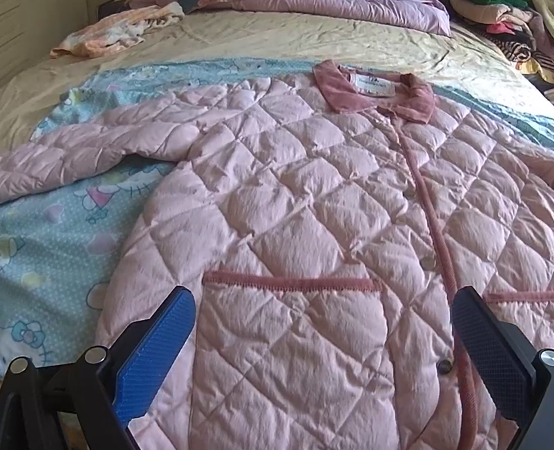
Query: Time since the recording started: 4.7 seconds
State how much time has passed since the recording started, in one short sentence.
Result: 4.7 seconds have passed since the recording started.
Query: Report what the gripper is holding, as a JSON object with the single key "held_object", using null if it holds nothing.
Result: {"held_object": null}
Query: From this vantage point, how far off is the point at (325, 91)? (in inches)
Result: Approx. 19.2 inches
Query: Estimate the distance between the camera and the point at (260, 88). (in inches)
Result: Approx. 19.3 inches
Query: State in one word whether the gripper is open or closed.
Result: Open
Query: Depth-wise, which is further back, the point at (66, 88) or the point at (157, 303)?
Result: The point at (66, 88)
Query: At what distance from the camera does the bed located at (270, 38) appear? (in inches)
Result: Approx. 31.6 inches
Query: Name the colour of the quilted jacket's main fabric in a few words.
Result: Pale pink
